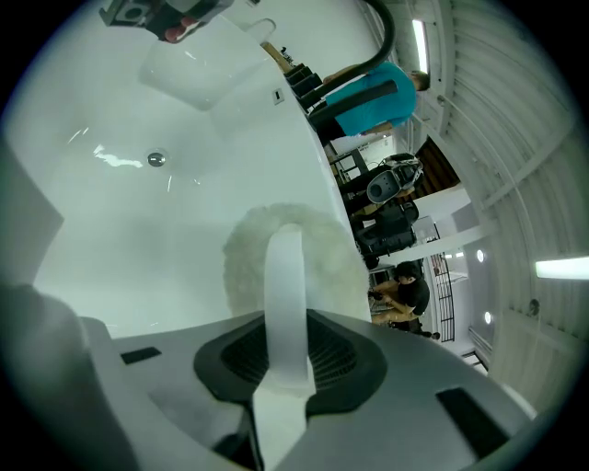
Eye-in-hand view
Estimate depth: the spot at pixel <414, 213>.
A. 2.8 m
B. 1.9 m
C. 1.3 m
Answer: C
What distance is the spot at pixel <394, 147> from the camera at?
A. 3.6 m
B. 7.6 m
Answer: A
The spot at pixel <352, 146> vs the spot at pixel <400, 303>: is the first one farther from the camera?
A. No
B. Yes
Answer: B
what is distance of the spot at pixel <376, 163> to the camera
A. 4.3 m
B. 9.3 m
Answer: A
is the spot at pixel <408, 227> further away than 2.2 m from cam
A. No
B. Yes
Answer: A
